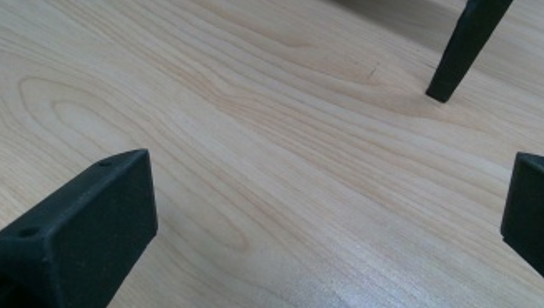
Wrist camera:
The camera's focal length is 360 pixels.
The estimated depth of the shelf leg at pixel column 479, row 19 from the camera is 14.9 cm.
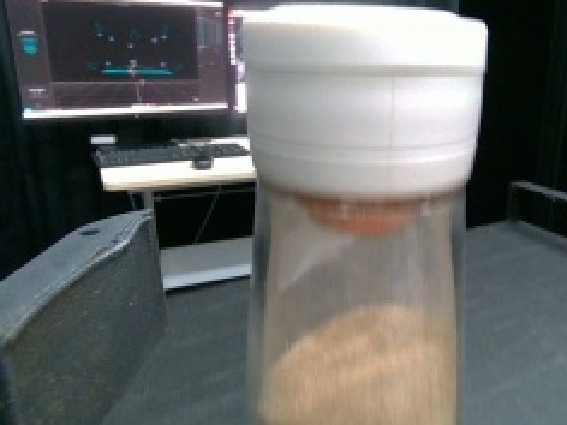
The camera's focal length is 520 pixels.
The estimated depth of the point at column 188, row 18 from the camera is 160.4 cm.
